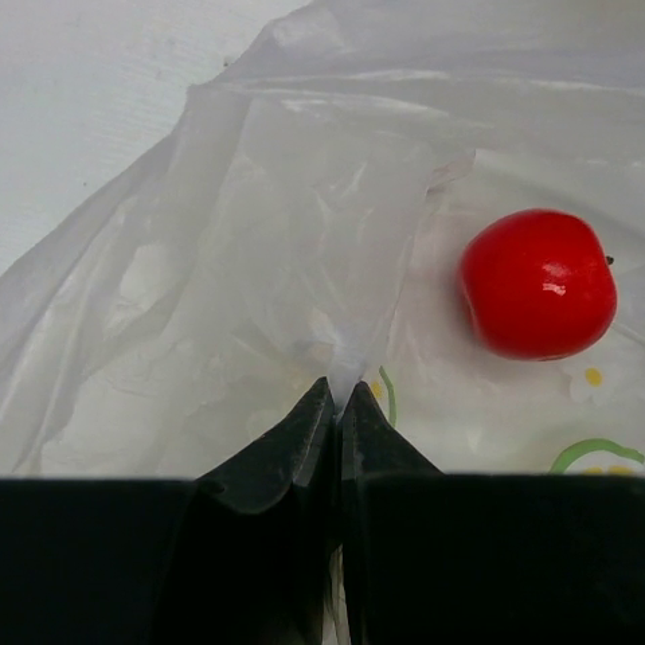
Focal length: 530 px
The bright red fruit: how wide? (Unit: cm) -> 6.4 centimeters
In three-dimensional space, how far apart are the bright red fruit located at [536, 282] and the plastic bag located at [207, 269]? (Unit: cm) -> 14.8 centimeters
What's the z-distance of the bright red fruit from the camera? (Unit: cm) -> 22.2 centimeters
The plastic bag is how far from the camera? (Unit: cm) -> 24.4 centimeters
